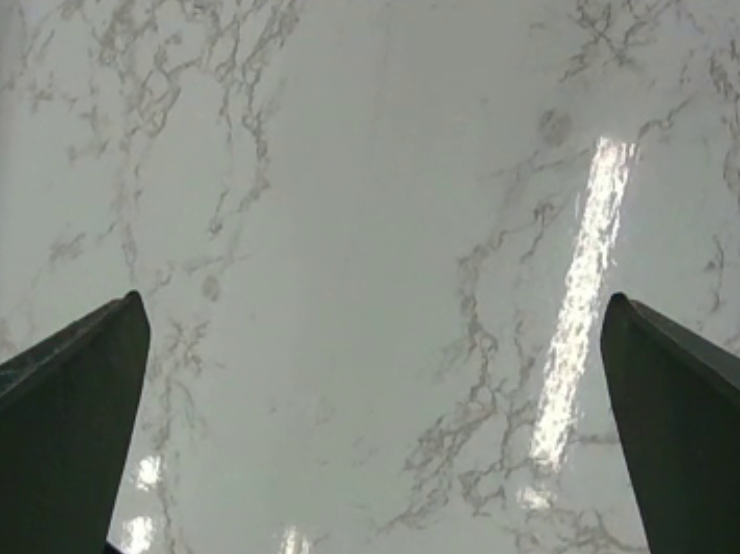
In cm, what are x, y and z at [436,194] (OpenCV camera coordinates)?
(2.7, -3.3, 32.2)

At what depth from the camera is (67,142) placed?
0.468m

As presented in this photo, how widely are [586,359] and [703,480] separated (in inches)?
7.42

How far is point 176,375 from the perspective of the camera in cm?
42.7

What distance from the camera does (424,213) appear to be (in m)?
0.326

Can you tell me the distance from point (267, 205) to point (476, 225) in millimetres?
110

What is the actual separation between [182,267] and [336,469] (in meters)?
0.130

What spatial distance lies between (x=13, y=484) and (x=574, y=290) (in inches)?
8.85

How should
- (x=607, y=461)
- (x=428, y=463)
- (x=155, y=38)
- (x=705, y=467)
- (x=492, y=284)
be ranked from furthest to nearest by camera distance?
(x=155, y=38) > (x=428, y=463) > (x=492, y=284) > (x=607, y=461) > (x=705, y=467)

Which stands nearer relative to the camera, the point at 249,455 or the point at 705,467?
the point at 705,467

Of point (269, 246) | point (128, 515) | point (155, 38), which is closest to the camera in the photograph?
point (269, 246)

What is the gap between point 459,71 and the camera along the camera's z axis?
31.0 cm

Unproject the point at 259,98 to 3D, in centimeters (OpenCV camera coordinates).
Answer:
(-5.1, -8.3, 37.4)

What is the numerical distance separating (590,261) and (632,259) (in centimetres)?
1.5

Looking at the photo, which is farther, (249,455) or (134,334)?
(249,455)

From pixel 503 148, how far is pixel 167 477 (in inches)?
10.11

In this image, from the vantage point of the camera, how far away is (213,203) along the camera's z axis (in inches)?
15.70

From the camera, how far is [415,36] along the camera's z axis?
0.321m

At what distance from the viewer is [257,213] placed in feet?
1.253

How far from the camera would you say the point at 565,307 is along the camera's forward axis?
0.966 ft

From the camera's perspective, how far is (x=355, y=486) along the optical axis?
0.362m

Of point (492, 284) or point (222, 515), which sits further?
point (222, 515)

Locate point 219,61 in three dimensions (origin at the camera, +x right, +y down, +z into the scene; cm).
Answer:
(-7.2, -10.4, 38.7)
